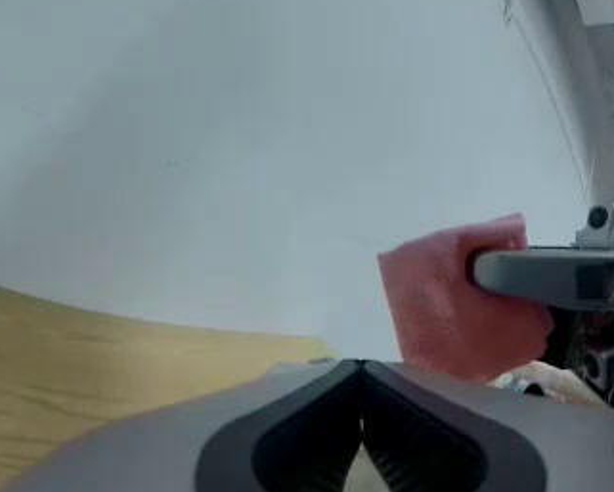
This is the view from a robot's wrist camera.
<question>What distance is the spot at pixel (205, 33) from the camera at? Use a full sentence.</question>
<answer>The camera sees the spot at pixel (205, 33) at a depth of 397 millimetres.</answer>
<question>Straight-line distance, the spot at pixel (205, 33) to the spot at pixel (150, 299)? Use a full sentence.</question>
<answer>Going straight from the spot at pixel (205, 33) to the spot at pixel (150, 299) covers 443 millimetres.</answer>
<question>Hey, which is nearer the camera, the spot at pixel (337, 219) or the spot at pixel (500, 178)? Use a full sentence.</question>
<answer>Of the spot at pixel (337, 219) and the spot at pixel (500, 178), nearest the camera position is the spot at pixel (337, 219).</answer>
